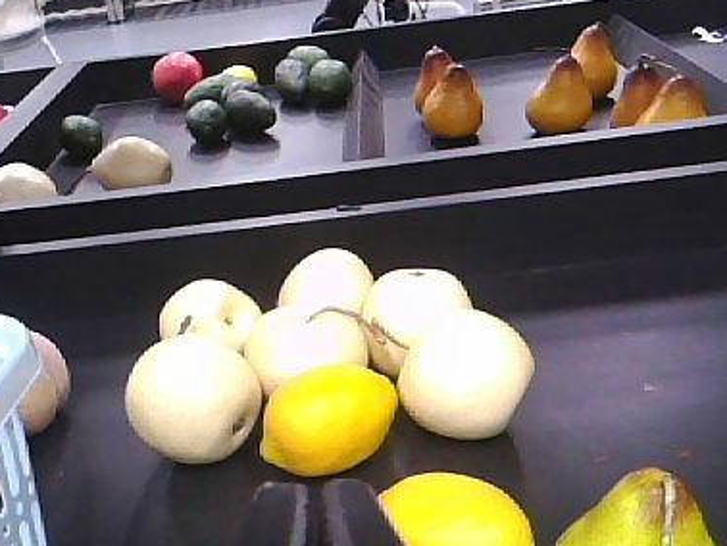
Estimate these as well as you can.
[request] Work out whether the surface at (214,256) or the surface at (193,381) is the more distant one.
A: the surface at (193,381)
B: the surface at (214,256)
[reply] B
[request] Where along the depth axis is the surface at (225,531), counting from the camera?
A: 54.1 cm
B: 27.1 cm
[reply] A
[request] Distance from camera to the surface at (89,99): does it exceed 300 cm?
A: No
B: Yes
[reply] A
